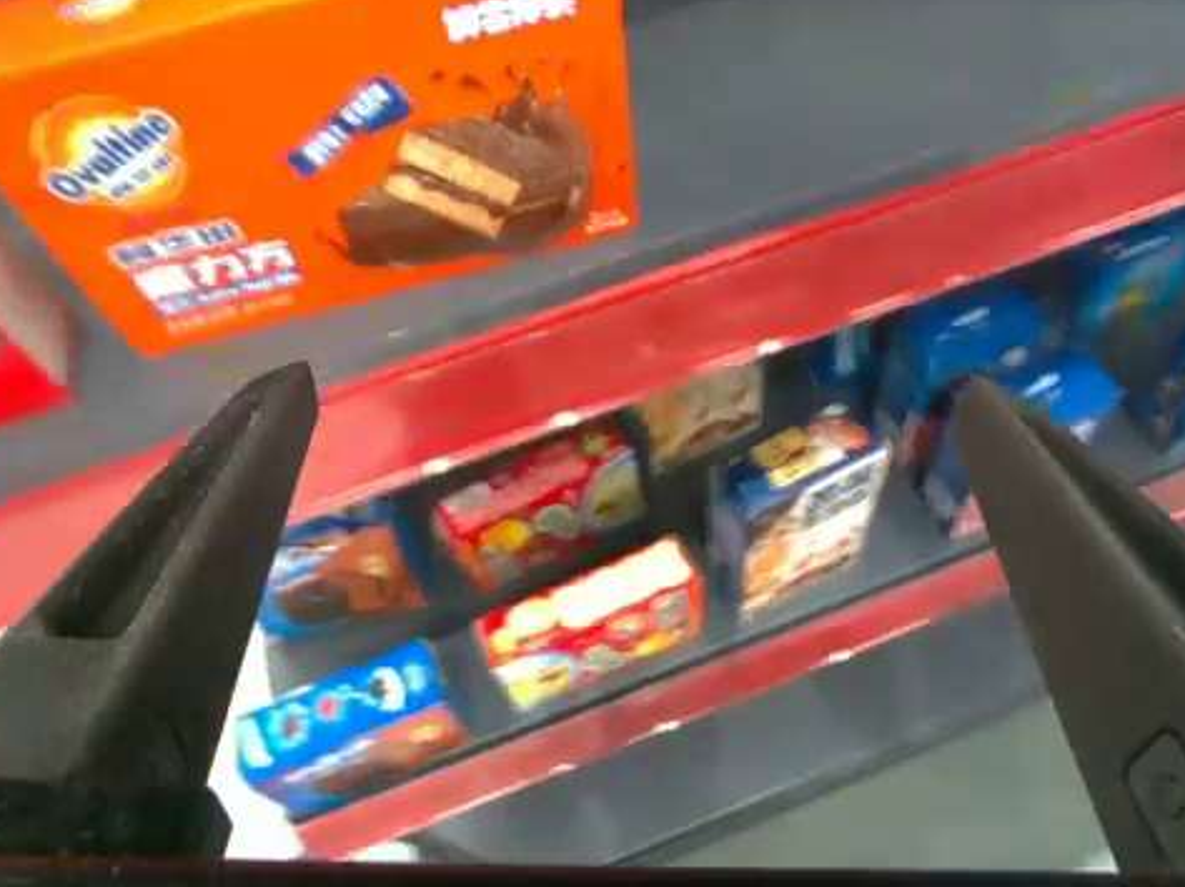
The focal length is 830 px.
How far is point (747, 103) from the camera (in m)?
0.305
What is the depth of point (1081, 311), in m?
0.662
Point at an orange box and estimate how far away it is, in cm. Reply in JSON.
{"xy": [271, 151], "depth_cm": 22.3}
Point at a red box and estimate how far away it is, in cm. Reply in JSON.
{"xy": [622, 612], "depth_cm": 53.9}
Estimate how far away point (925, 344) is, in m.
0.591
